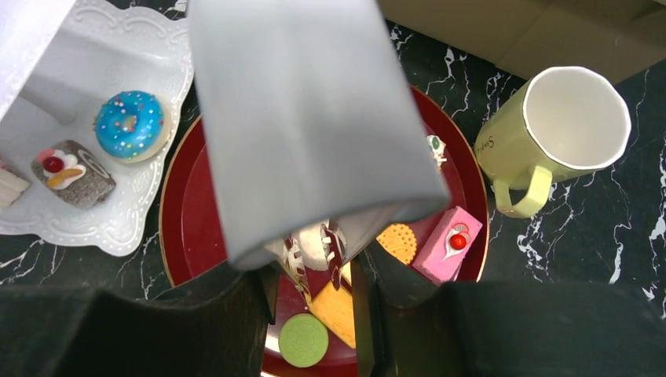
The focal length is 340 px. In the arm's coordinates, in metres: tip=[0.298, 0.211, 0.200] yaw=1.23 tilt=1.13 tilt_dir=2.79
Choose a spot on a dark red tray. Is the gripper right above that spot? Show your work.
Dark red tray: pixel (190, 229)
Going straight down, the gripper lands at: (315, 232)
Offset right in the image ≈ -0.121 m
Offset up in the image ≈ 0.028 m
Image right, in the arm's axes = (cos(yaw), sin(yaw)) = (cos(1.23), sin(1.23)) = (0.334, 0.942)
Image up, in the arm's axes = (-sin(yaw), cos(yaw)) = (-0.942, 0.334)
Move = offset right * image right + offset up * image up = -0.121 * (0.334, 0.942) + 0.028 * (-0.942, 0.334) = (-0.067, -0.105) m
Goal = tip + move = (0.298, 0.211) + (-0.067, -0.105) = (0.231, 0.106) m
Length of the move = sqrt((-0.067)^2 + (-0.105)^2) = 0.125 m
Lined up (within 0.02 m)? 0.125 >= 0.02, so no
